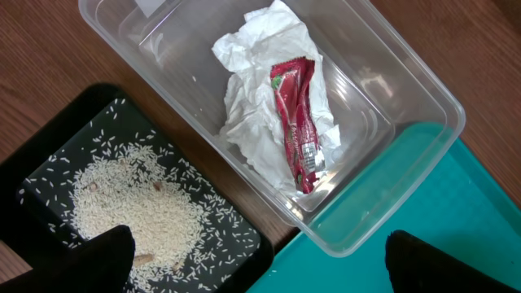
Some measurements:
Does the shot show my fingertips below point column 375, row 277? no
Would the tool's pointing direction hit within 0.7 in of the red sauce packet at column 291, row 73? no
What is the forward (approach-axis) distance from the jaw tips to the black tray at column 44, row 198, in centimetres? 16.9 cm
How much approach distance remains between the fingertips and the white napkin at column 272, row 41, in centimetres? 24.0 cm
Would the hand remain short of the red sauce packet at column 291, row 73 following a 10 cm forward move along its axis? yes
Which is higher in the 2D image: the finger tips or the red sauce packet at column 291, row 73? the red sauce packet at column 291, row 73
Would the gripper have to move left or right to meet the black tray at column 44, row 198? left
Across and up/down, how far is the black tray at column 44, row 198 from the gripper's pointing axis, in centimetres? 24.6 cm to the left, 11.1 cm down
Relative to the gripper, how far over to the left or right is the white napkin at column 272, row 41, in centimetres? 1.2 cm to the right
